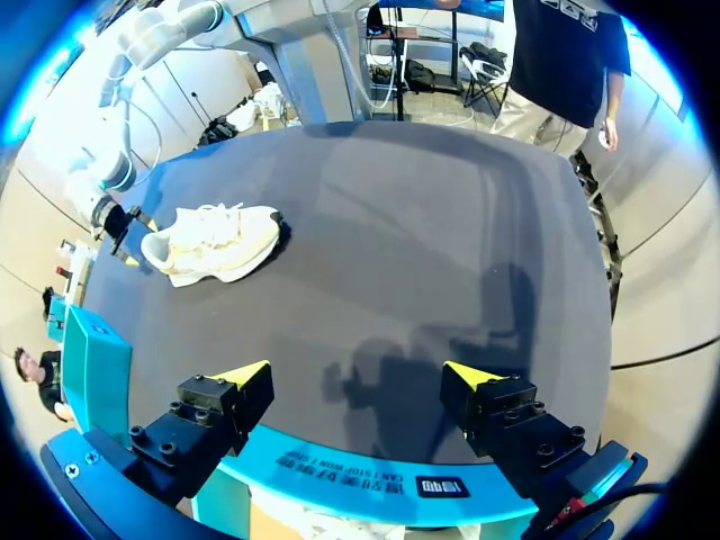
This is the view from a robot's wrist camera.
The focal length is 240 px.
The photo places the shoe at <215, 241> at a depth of 0.317 m.
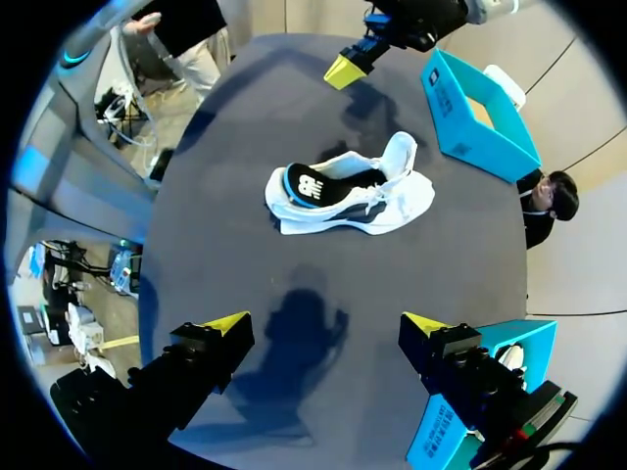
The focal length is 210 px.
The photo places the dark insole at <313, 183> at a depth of 0.279 m.
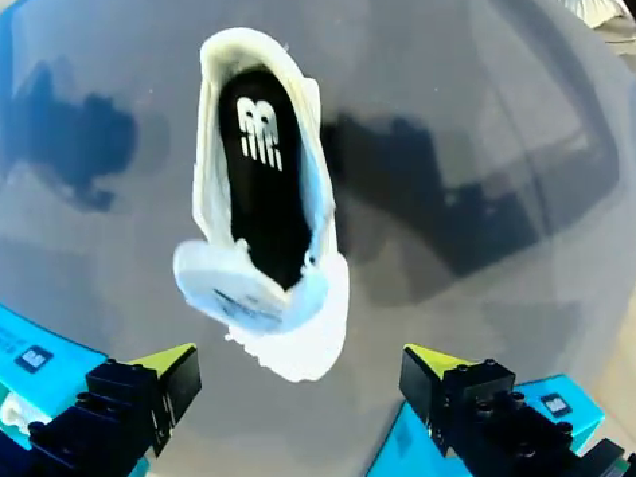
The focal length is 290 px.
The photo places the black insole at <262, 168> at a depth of 0.215 m.
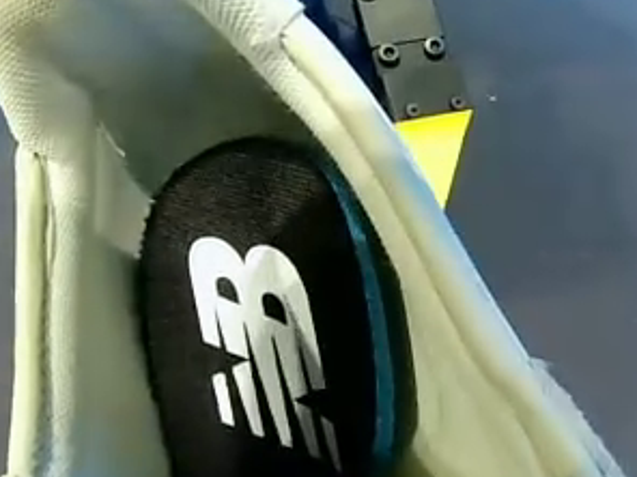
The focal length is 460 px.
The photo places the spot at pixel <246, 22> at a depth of 0.062 m.
